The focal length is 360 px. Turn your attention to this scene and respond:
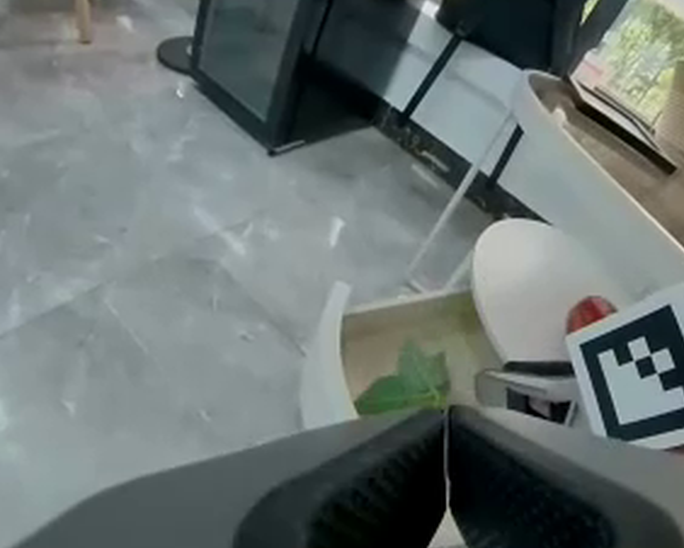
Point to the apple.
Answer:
(593, 314)

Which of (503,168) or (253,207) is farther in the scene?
(503,168)

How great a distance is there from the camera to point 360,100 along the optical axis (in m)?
0.99

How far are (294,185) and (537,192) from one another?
63.3 cm

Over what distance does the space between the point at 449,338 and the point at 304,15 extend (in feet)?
2.17

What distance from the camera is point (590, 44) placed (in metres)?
0.75

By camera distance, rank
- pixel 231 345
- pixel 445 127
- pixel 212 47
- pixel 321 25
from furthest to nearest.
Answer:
pixel 445 127, pixel 212 47, pixel 321 25, pixel 231 345

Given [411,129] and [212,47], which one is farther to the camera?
[411,129]

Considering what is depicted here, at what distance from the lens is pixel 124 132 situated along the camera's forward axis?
2.622 feet

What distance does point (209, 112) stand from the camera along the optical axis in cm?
93.8

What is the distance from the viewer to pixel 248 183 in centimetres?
81.3

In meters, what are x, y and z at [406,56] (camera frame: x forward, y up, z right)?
(0.956, 0.633, 0.163)

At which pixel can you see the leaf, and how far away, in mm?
[406, 389], 451 mm

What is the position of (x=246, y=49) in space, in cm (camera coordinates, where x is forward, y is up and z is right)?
(78.8, 51.1, -24.6)

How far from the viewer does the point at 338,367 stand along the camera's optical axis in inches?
14.97

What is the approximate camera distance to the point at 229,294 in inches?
24.84

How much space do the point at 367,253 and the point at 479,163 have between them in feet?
1.04

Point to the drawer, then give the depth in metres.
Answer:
(374,340), 0.504 metres

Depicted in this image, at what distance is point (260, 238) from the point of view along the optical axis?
72.3 centimetres

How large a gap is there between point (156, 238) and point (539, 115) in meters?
0.64
